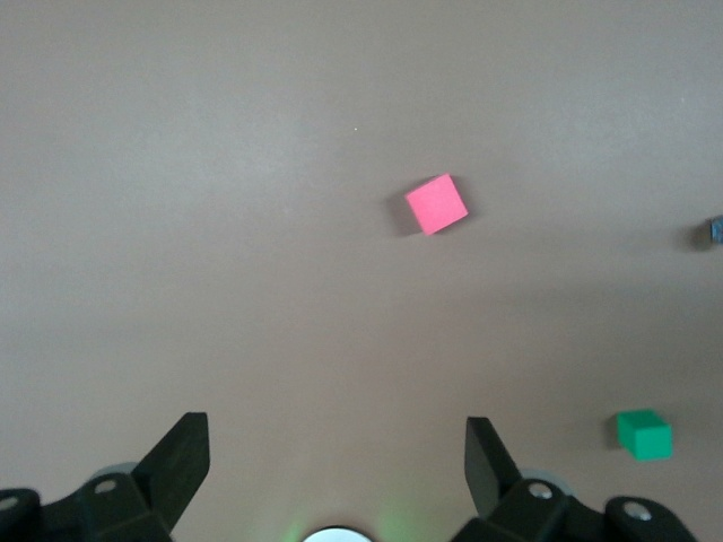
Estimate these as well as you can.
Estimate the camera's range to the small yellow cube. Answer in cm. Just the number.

small yellow cube not visible

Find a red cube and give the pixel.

x=437, y=203

